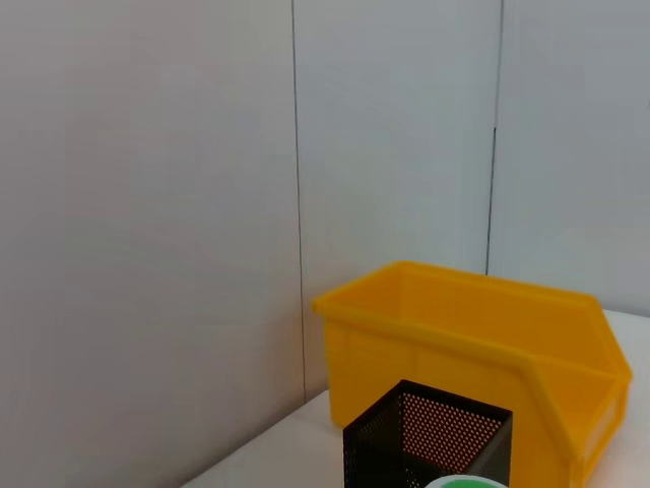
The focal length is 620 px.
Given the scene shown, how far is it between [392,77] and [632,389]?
0.38 m

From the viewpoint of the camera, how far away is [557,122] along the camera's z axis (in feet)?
2.59

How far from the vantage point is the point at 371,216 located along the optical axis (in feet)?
2.08

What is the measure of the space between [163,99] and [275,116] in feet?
0.37

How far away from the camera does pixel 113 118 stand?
38.8 centimetres

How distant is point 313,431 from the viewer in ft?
1.76

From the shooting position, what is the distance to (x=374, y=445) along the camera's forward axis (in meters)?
0.33

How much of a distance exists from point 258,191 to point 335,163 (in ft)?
0.34

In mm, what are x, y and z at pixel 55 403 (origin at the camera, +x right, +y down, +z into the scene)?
(-162, 97, 386)

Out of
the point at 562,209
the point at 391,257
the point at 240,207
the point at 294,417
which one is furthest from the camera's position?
the point at 562,209

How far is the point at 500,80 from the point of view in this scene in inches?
32.25

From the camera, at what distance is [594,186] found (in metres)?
0.78

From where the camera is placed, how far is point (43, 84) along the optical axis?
0.35m

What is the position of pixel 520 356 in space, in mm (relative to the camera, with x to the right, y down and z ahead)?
(130, 70, 399)

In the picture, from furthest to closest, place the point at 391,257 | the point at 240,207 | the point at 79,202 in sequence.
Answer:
the point at 391,257, the point at 240,207, the point at 79,202

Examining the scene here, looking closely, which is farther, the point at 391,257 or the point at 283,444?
the point at 391,257

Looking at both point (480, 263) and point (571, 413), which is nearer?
point (571, 413)

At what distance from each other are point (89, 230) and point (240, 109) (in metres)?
0.15

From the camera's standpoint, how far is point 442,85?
709mm

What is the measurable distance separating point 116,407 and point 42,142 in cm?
18.3

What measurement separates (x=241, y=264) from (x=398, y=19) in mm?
306

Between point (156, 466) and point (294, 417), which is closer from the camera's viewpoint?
point (156, 466)

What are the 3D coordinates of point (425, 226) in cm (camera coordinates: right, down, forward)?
(12.6, -2.4, 72.7)
